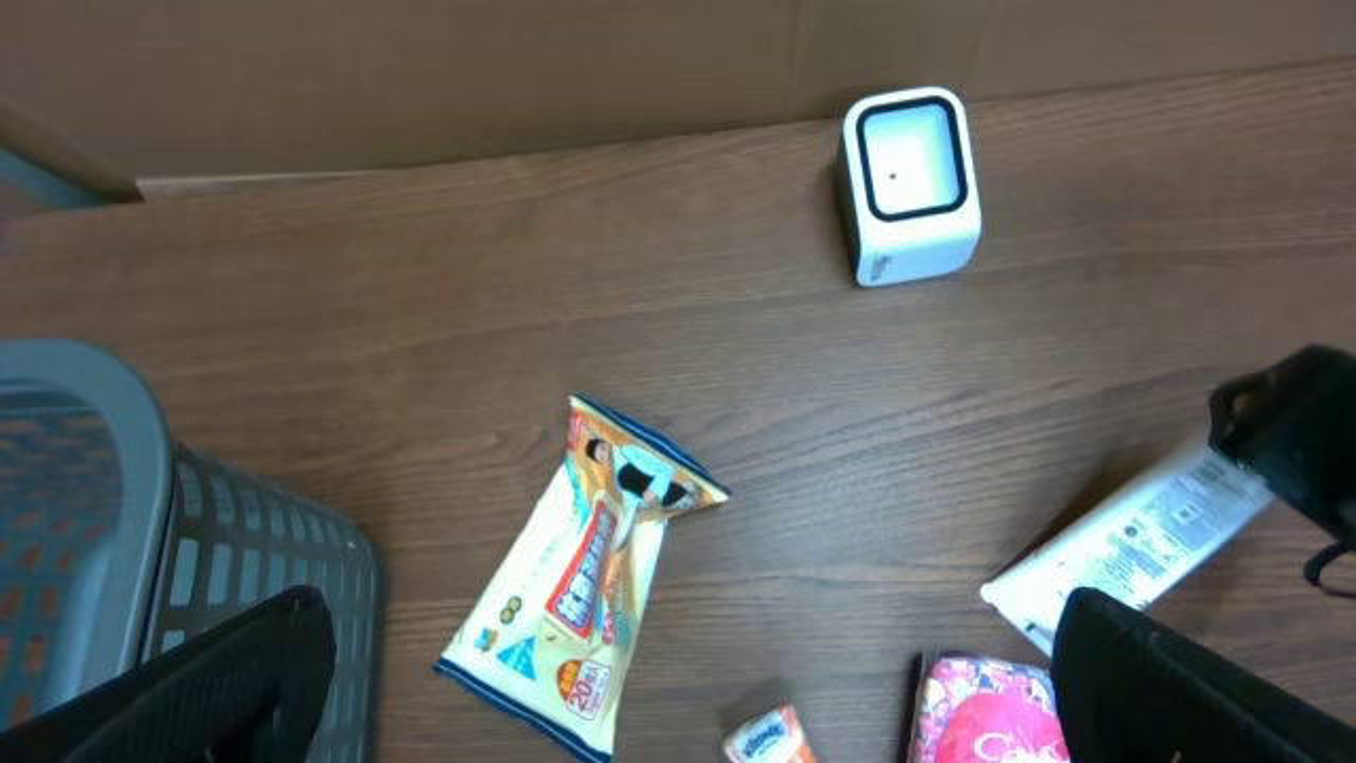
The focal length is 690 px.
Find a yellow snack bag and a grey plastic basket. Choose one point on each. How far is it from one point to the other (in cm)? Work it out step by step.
Yellow snack bag: pixel (539, 649), depth ≈ 46.1 cm
Grey plastic basket: pixel (153, 539), depth ≈ 24.8 cm
Gap across the image ≈ 15.6 cm
Depth gap = 46.1 - 24.8 = 21.3 cm
Distance = √(gap across the image² + depth gap²) = √(15.6² + 21.3²) = 26.4 cm
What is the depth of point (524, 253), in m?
0.59
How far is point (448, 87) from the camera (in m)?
0.56
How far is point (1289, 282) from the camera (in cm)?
52.6
